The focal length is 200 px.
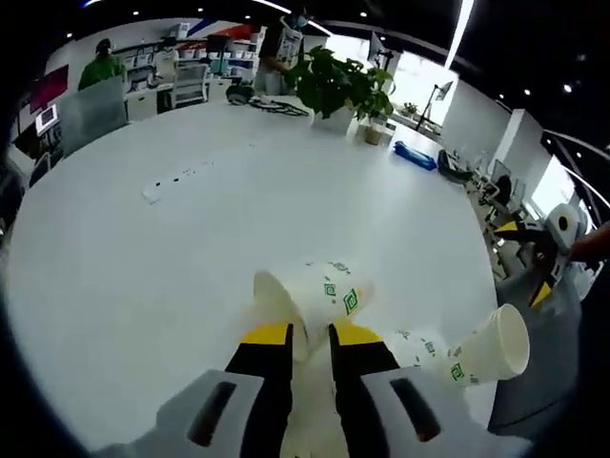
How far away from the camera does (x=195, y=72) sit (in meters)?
1.68

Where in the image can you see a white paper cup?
[319, 291]

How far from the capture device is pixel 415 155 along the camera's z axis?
624 millimetres

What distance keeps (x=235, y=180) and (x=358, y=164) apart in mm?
300

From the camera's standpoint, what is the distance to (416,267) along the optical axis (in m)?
0.25

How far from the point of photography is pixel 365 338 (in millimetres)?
90

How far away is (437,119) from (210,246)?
18.394 feet

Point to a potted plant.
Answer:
(335, 84)

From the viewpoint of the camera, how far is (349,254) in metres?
0.24

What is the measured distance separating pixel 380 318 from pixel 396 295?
4.0 centimetres

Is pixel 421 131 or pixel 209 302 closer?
pixel 209 302

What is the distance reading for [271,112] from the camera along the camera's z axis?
2.308 ft

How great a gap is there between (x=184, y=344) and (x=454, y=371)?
9.47 inches

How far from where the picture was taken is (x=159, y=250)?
0.18 m

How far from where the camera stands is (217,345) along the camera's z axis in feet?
0.44

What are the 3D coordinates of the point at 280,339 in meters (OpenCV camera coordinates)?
(-0.015, 0.055, 0.089)

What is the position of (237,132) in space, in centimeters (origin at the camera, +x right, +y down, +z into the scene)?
(-19.4, -25.8, 47.2)

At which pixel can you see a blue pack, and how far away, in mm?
[416,156], 622 mm

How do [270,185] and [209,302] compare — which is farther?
[270,185]

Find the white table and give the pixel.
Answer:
(191,239)

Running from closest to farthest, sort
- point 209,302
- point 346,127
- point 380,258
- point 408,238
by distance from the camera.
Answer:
point 209,302 < point 380,258 < point 408,238 < point 346,127
